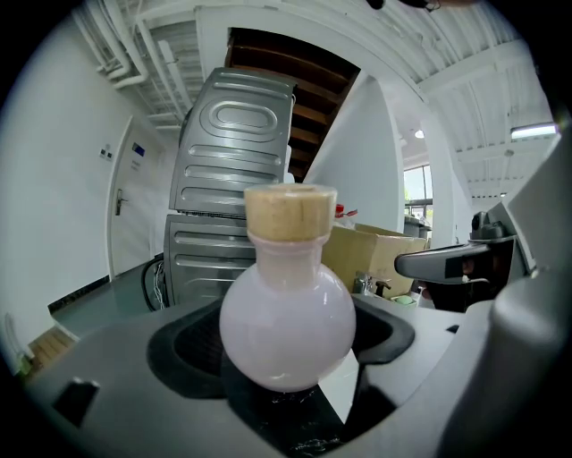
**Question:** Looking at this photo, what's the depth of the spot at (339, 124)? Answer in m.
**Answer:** Roughly 1.367 meters.

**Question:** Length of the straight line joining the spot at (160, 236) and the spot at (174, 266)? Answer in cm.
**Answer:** Roughly 244.0 centimeters.

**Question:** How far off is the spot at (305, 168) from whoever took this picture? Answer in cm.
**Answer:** Roughly 190.9 centimeters.

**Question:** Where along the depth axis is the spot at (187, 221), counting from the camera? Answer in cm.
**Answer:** Roughly 46.4 centimeters.

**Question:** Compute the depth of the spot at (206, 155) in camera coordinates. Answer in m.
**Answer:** Roughly 0.462 meters.

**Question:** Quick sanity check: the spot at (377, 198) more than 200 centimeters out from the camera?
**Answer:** No.

